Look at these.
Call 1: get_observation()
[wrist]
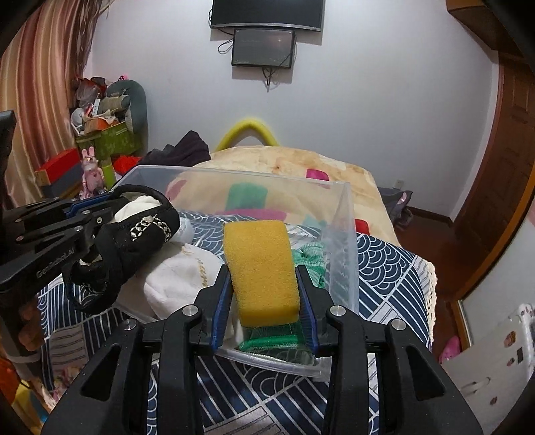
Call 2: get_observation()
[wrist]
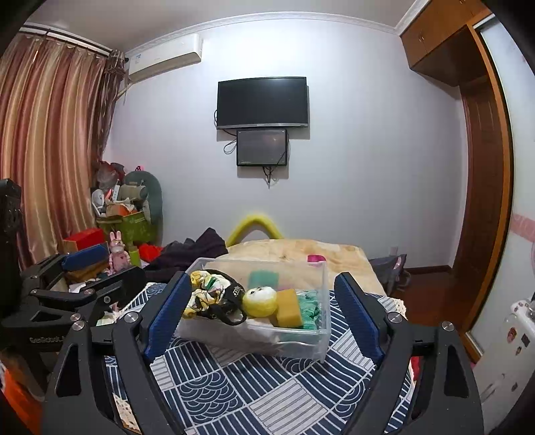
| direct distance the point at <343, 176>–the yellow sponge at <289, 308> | 149.5cm |
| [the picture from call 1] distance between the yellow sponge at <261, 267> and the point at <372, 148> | 158.7cm |
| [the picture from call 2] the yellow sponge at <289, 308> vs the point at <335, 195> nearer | the yellow sponge at <289, 308> |
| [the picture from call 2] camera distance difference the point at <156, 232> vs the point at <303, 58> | 56.9cm |
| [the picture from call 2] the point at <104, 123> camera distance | 152.0cm |
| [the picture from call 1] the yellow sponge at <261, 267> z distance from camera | 10.8cm |
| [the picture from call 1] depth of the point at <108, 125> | 107.5cm |
